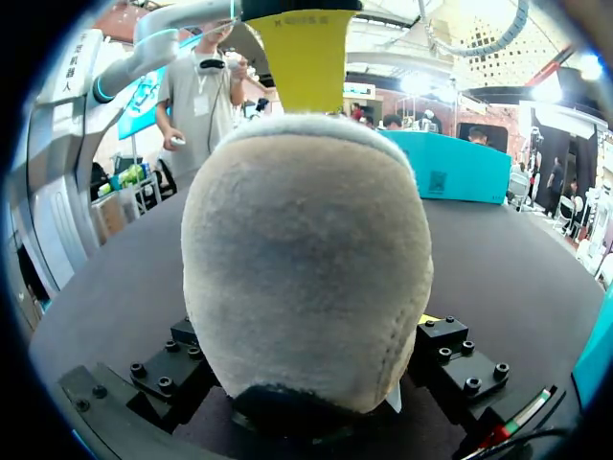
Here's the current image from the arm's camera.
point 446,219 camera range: 28.7 cm
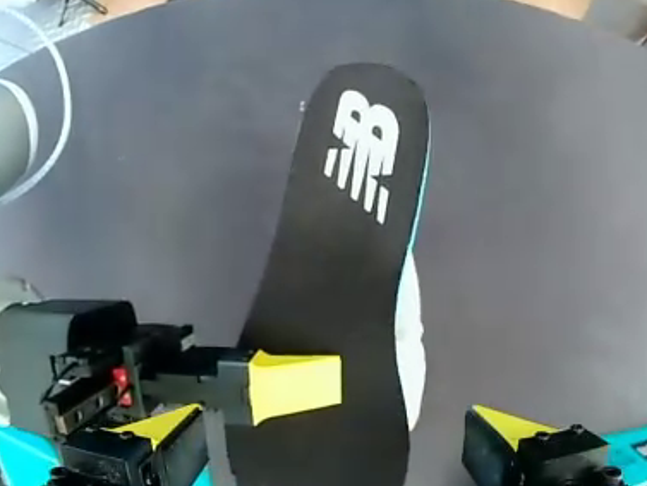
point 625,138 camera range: 37.5 cm
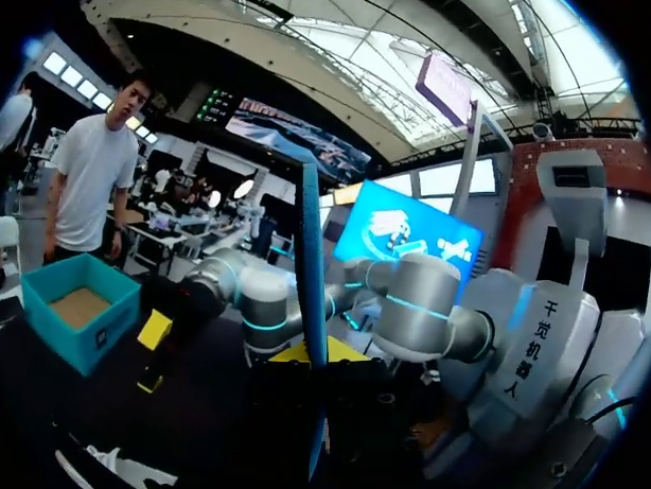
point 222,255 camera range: 44.8 cm
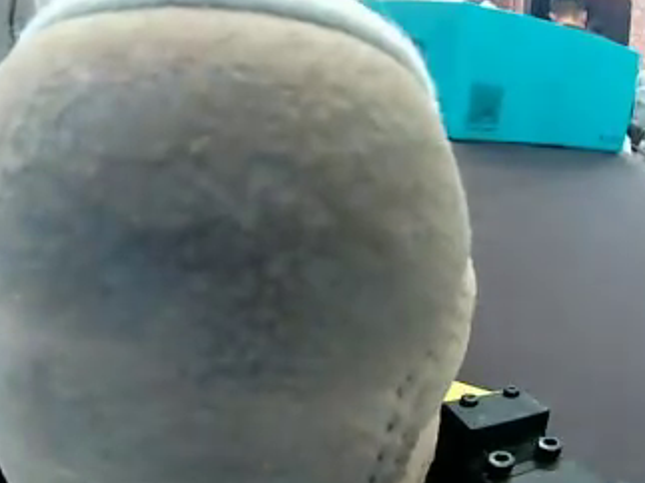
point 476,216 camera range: 26.7 cm
